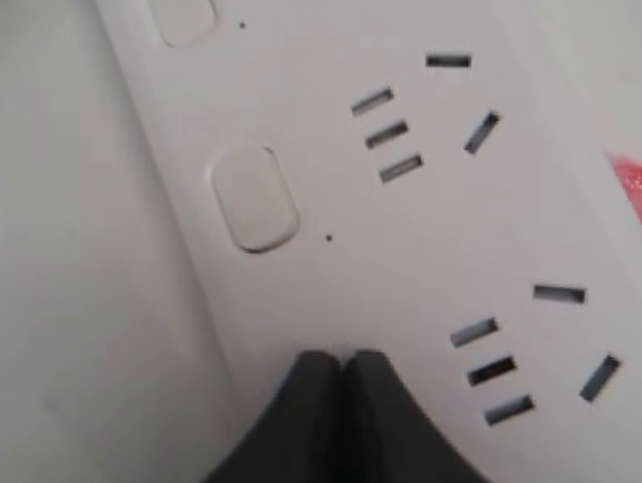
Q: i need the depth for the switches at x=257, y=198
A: 13.3 cm.
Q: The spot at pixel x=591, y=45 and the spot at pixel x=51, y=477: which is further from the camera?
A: The spot at pixel x=51, y=477.
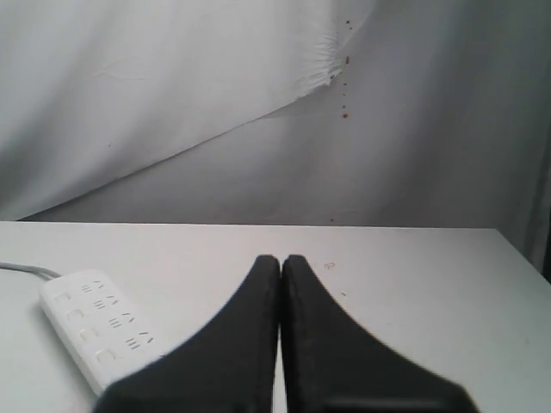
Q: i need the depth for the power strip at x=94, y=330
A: 42.9 cm.
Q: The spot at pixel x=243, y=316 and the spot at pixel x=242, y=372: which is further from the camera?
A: The spot at pixel x=243, y=316.
